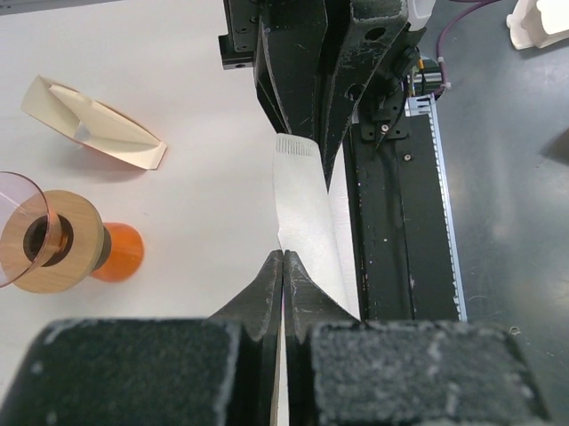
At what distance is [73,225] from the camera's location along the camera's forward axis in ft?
1.29

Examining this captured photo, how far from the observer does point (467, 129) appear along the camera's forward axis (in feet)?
1.71

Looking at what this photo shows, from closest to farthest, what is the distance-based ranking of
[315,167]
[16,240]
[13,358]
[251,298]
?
[251,298] < [315,167] < [16,240] < [13,358]

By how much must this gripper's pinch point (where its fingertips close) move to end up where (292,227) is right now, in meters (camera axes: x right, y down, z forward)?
(0.004, -0.013, 0.000)

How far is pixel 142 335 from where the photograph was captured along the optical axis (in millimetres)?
34

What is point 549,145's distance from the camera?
19.82 inches

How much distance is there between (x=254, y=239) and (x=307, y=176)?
361mm

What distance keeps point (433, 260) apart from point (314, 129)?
14.84 inches

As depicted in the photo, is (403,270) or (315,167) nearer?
(315,167)

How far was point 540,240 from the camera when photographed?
475 mm

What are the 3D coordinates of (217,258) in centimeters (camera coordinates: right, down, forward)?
(-10.3, 6.3, 51.1)

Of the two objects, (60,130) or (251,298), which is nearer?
(251,298)

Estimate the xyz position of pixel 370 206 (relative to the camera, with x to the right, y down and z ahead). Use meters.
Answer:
(0.120, -0.014, 0.507)

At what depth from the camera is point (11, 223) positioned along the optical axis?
0.39m

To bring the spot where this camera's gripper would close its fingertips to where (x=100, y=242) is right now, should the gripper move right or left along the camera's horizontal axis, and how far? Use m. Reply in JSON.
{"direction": "left", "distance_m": 0.210}

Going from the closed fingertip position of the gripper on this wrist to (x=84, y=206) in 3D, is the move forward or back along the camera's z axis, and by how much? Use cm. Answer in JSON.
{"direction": "forward", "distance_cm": 24.8}

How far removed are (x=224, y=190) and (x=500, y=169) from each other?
16.10 inches

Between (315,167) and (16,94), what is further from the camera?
(16,94)

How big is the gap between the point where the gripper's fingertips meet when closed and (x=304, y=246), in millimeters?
10

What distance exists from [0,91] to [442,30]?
0.76m

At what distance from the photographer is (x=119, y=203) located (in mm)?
543

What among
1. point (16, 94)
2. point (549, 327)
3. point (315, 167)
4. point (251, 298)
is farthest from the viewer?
point (16, 94)

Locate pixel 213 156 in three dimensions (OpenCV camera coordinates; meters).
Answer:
(-0.116, -0.093, 0.547)

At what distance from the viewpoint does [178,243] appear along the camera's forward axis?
1.708 ft

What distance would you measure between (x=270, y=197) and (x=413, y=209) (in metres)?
0.21

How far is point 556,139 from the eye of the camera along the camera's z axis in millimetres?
504

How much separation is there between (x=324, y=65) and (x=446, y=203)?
412 mm
